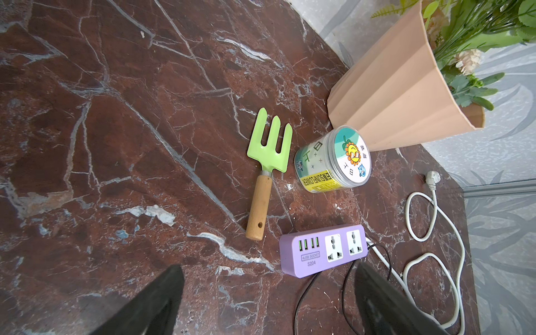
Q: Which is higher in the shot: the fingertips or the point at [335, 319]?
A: the fingertips
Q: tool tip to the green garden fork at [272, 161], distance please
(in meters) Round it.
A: 0.20 meters
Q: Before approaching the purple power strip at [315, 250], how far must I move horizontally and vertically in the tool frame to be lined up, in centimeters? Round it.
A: right 7 centimeters, then down 13 centimeters
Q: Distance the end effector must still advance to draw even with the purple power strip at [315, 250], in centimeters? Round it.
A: 13 centimeters
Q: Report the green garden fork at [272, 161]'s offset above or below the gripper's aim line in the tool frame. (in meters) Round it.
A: down 0.04 meters
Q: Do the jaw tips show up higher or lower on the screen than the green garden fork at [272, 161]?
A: lower
